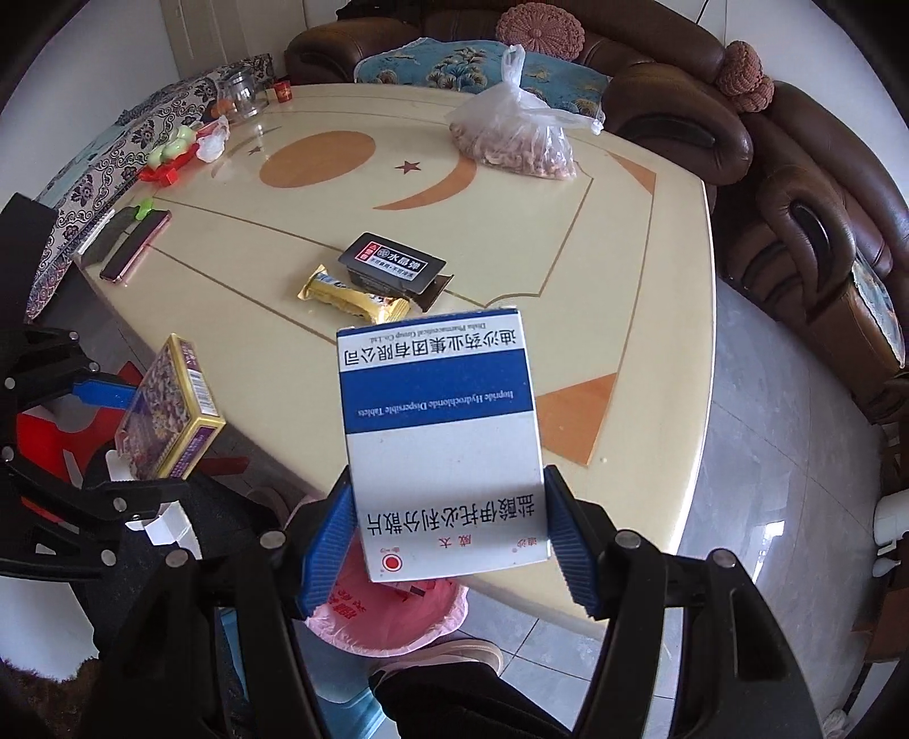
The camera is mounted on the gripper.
camera proximity the gold wrapper at [376, 308] vs the pink bag at [370, 619]: gold wrapper
the blue-and-white box at [437, 393] measured width (mm): 57
sensor-to-blue-and-white box at [437, 393] distance (mm): 102
spatial distance the blue-and-white box at [437, 393] to the pink bag at [370, 619] (mm): 505
